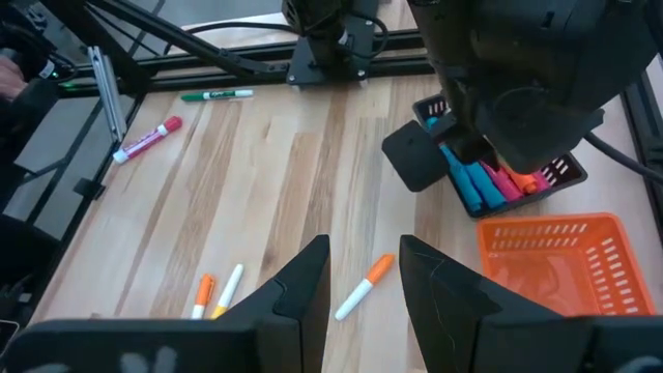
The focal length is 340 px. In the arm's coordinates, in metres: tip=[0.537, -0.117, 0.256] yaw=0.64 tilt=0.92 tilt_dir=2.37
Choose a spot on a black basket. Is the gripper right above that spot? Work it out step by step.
Black basket: pixel (565, 172)
Spot straight below the gripper: (397, 340)
Offset right in the image ≈ 0.178 m
Offset up in the image ≈ 0.140 m
Image right, in the arm's axes = (cos(yaw), sin(yaw)) = (cos(0.64), sin(0.64)) = (0.802, 0.597)
Image up, in the arm's axes = (-sin(yaw), cos(yaw)) = (-0.597, 0.802)
Move = offset right · image right + offset up · image up = 0.178 · (0.802, 0.597) + 0.140 · (-0.597, 0.802) = (0.059, 0.219) m
Goal = tip + move = (0.537, -0.117) + (0.059, 0.219) = (0.596, 0.102) m
Length of the move = √(0.059² + 0.219²) = 0.227 m
Lined up (within 0.02 m)? 0.227 ≥ 0.02, so no
